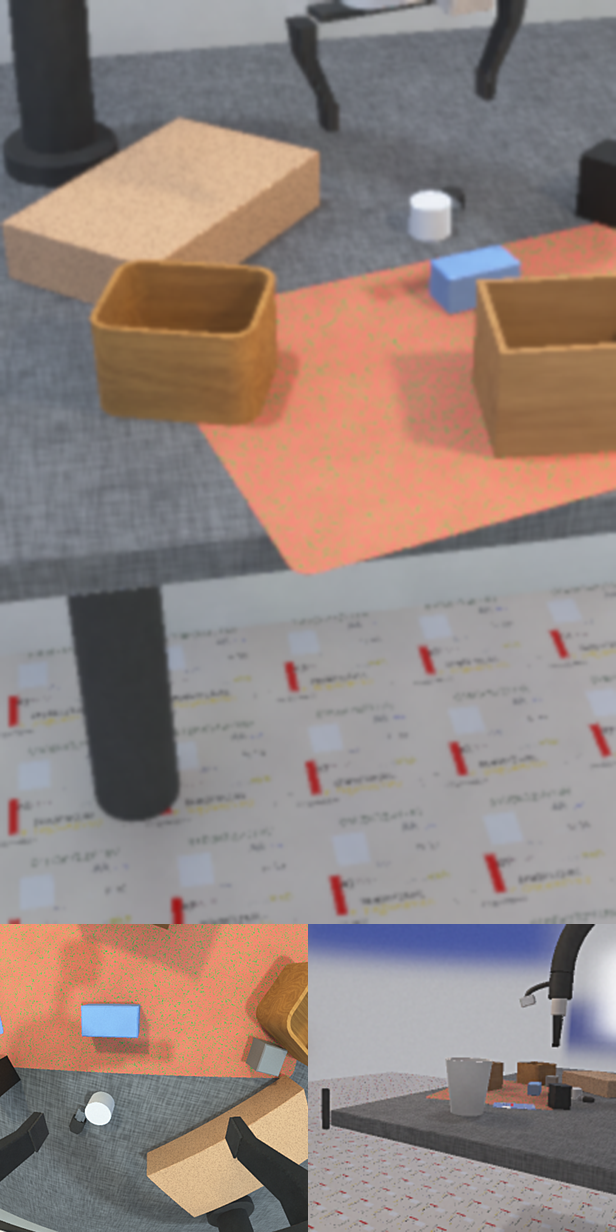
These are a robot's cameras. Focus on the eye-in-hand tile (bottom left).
In the tool frame, what's the up-or-down component of the offset to the box at 209,1159 from the tool axis? Roughly is fine. Don't use digits.
Eleven centimetres down.
How far ahead along the tool axis is the plug from the TCP? Roughly is fine. Don't use digits.
Eleven centimetres.
The box at 209,1159: still ahead of the fingertips after they advance 5.1 centimetres in the direction they face? True or false?
True.
Going 6 centimetres along the direction the fingers point: short of the cylinder still? True or false?
True.
Report the distance the block at 110,1020 lies ahead of the fingertips along the gripper's heading. Roughly is fine. Don't use digits.
Nine centimetres.
How far do the fingertips need to slide left or right to match up with the cylinder? Roughly is fine. Don't use digits.
Five centimetres left.
Please tell me how far I should go up or down in the gripper frame to center on the block at 110,1020. Roughly is fine. Don't use digits.
Four centimetres up.
Is the plug leftward or rightward of the gripper?
Left.
